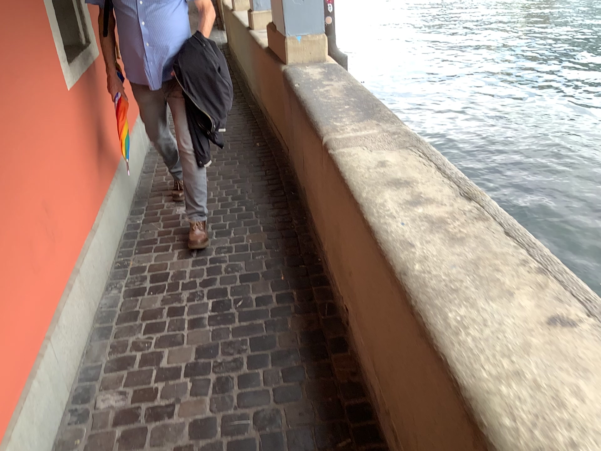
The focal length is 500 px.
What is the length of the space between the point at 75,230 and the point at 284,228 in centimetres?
113

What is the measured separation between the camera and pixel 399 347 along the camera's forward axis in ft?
4.32

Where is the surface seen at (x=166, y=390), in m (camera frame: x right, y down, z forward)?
(-0.47, 0.60, 1.83)

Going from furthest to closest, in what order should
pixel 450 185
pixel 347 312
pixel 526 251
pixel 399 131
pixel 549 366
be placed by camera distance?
pixel 399 131, pixel 347 312, pixel 450 185, pixel 526 251, pixel 549 366

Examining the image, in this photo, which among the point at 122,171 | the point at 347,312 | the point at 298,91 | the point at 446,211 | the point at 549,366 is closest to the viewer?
the point at 549,366

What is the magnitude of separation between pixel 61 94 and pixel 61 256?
736mm

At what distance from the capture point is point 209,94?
2.55m

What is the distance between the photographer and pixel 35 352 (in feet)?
5.31

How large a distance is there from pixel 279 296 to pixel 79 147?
46.2 inches

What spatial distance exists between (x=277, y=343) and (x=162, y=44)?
1559 mm

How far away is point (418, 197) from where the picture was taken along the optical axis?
162 cm

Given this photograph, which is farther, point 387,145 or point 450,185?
point 387,145

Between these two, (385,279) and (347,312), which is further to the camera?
(347,312)

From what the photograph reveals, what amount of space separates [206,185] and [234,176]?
72 centimetres

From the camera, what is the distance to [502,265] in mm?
1271

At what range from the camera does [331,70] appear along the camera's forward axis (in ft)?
10.8

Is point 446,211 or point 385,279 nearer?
point 385,279

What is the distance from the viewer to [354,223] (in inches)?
68.0

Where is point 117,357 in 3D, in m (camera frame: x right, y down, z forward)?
(-0.71, 0.53, 2.01)

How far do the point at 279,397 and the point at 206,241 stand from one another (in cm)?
120

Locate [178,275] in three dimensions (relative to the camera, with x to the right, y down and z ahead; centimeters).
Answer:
(-58, 25, 250)

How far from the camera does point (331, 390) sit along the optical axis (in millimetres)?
1787

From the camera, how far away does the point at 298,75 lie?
3.17 m
